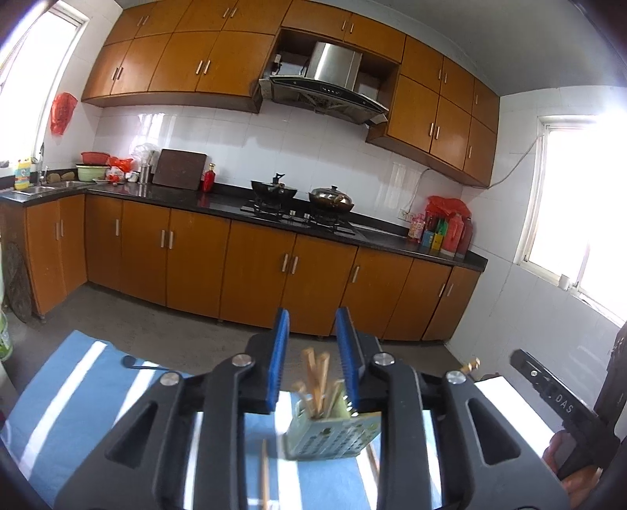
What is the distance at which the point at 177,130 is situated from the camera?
150.1 centimetres

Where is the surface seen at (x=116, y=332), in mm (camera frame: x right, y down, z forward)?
(-1149, 445, 1011)

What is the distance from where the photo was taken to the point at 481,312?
1.542 metres

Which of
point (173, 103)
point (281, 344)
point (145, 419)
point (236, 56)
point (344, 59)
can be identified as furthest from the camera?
point (173, 103)

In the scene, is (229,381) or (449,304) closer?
(229,381)

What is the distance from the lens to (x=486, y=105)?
138.7 centimetres

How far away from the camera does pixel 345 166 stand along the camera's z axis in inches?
70.19

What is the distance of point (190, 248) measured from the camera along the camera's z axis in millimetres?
1259

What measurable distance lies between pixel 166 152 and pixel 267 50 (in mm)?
1058

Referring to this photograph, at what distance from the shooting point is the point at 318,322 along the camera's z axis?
1.533 m

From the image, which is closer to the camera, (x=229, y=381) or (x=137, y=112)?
(x=229, y=381)

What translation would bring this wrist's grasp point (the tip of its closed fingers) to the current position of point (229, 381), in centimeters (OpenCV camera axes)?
(-2.5, 0.4, -6.7)

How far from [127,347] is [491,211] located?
2.736m

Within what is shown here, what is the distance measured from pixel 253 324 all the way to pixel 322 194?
36.94 inches

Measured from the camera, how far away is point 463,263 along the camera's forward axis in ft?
5.175

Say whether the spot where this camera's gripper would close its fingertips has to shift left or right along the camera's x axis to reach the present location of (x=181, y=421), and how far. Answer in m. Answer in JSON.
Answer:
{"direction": "left", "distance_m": 0.038}

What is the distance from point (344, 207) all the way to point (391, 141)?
0.612 meters

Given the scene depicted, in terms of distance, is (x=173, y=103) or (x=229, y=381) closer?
(x=229, y=381)

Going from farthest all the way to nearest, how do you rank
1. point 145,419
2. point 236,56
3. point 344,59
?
point 344,59 → point 236,56 → point 145,419

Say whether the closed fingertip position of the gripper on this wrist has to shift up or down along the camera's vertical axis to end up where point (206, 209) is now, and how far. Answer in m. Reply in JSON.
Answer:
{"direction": "up", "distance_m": 0.291}

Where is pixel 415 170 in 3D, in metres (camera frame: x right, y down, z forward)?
(0.886, -0.741, 1.862)

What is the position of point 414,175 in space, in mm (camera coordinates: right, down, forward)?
(883, -701, 1875)

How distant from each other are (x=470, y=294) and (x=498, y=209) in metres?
0.743

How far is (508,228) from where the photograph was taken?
140.8cm

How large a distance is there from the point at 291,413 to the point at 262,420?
56mm

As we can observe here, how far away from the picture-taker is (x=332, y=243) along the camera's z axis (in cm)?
137.1

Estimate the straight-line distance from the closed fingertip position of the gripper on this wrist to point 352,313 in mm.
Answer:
1478
